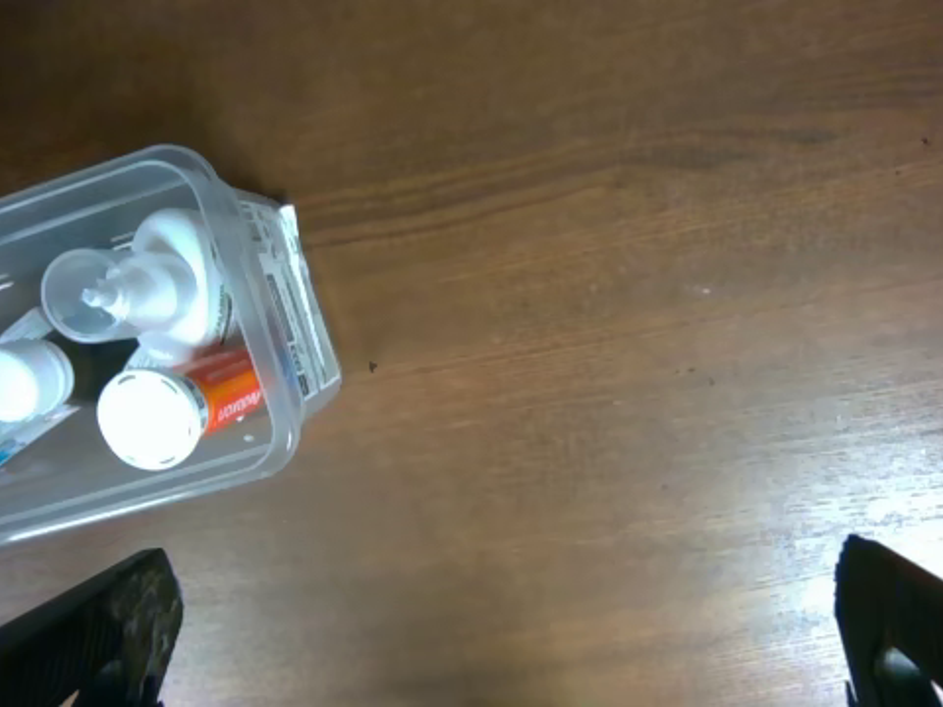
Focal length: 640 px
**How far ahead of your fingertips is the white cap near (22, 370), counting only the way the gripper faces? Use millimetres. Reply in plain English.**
Ignoring sideways offset, the white cap near (22, 370) is ahead of the fingertips along the gripper's pointing direction by 141mm.

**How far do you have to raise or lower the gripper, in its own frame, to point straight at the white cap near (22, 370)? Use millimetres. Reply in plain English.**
The TCP, moving up or down in the end effector's frame to center on the white cap near (22, 370), needs to go 34mm down.

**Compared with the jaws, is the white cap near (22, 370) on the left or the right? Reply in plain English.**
In this image, the white cap near (22, 370) sits on the gripper's left.

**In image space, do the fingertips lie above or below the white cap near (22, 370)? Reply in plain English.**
The fingertips appear below the white cap near (22, 370) in the frame.

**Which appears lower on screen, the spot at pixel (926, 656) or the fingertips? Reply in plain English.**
The spot at pixel (926, 656) is lower in the image.

